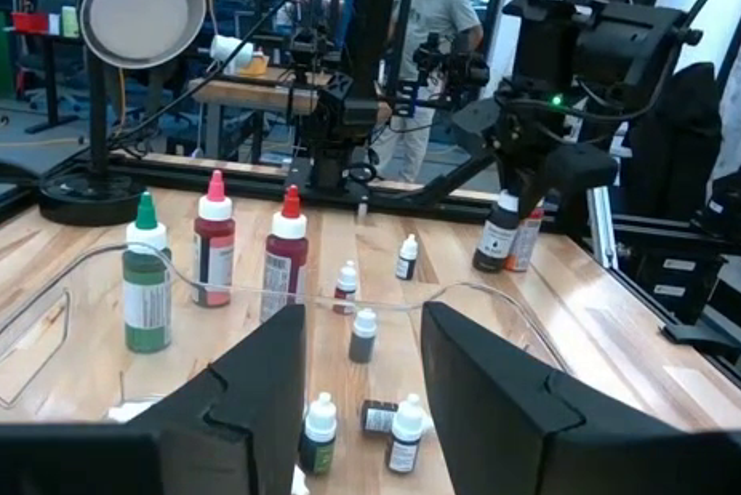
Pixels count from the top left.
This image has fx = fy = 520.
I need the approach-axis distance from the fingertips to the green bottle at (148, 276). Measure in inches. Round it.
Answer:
The green bottle at (148, 276) is 10 in ahead.
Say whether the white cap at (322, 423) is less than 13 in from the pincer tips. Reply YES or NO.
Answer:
YES
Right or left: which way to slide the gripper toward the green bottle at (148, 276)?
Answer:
I'd say left.
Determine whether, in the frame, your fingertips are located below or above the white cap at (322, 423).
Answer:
The fingertips appear above the white cap at (322, 423) in the frame.
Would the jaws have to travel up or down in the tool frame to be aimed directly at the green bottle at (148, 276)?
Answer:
Move down.
